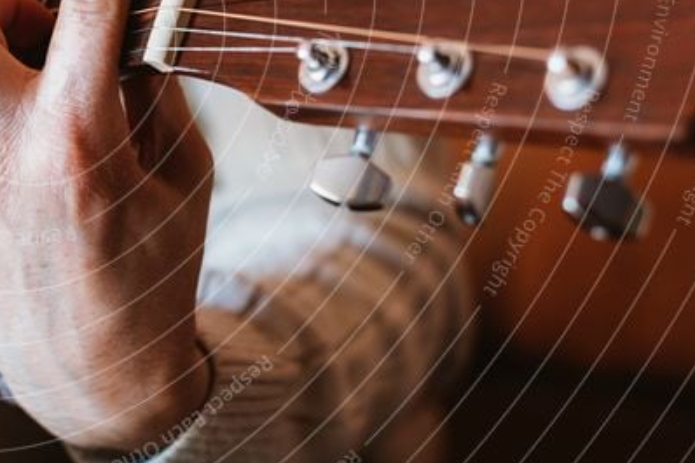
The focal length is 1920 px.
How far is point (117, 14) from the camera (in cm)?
73.1
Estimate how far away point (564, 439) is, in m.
0.851
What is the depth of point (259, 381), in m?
0.813
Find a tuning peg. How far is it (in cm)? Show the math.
Position in the image: (606, 200)
Endpoints: (608, 152), (617, 238)
Size in the image = √((617 − 608)² + (238 − 152)²) = 86 px
Physical size ≈ 2.8 cm
Distance from the camera = focal length × physical size / size in the image = 1920 × 2.8 / 86 = 62.5 cm
